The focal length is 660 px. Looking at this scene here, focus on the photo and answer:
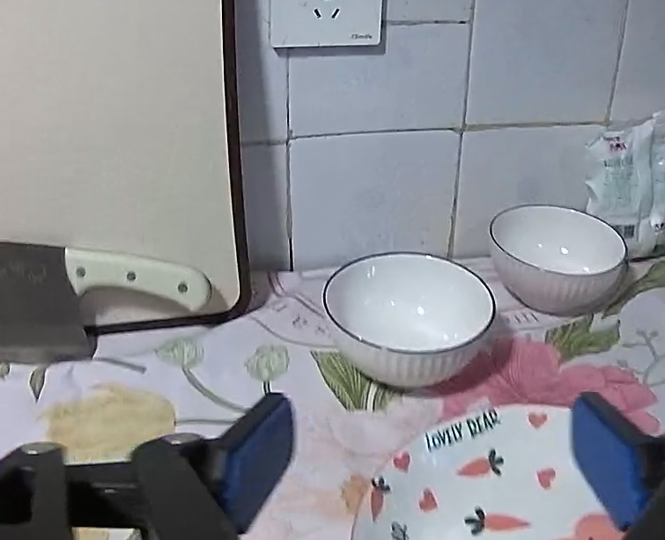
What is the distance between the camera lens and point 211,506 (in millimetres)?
84

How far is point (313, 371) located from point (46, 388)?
20.1 centimetres

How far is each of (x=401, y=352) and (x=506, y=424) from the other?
8.0cm

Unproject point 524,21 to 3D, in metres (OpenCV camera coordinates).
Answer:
(0.157, -0.210, 0.509)

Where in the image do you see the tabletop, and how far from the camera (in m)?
[138, 404], 0.448 m

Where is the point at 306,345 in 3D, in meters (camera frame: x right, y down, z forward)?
(-0.021, 0.058, 0.503)

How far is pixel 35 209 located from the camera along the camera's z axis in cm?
46.7

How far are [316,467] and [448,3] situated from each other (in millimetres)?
363

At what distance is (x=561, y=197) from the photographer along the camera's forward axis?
1.999 ft

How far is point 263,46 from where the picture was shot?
48.6 cm

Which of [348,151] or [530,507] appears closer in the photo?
[530,507]

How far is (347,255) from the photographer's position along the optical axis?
0.600 m

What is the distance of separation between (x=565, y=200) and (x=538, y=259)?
0.082 m

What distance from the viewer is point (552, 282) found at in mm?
495

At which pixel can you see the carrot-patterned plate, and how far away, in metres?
(491,501), 0.350 metres

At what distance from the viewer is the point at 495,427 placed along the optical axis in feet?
1.218

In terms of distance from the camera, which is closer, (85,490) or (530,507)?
(85,490)

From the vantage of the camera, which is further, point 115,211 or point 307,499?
point 115,211

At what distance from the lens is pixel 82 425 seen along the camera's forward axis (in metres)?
0.429
